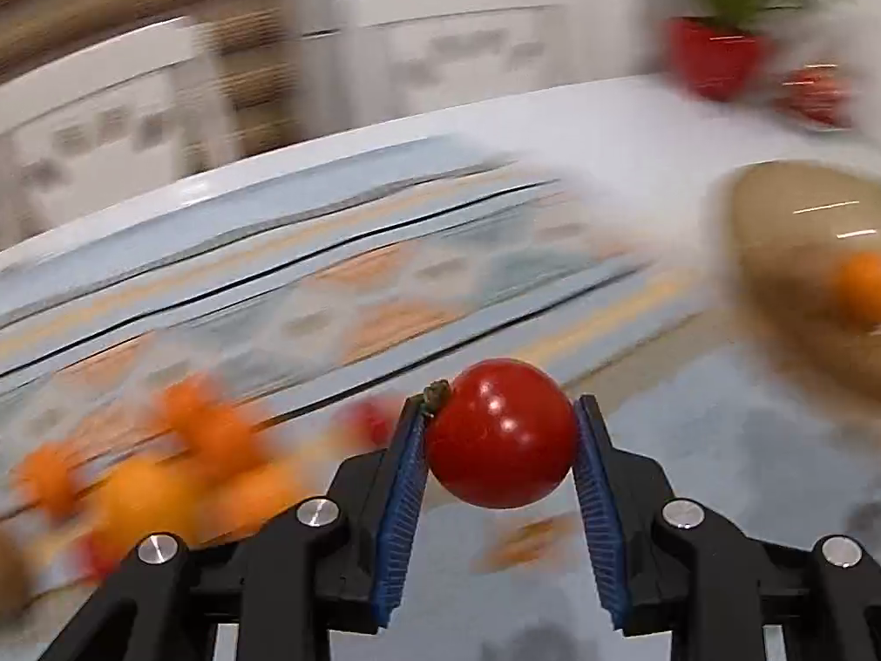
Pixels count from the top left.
### To find the red plant pot at (712, 62) in a copy of this photo flipped top-to-bottom, should you look on the left or right?
Right

### For a person standing where the camera is and facing the same way, which hand, left or right, is farther from the red plant pot at (712, 62)?
Left

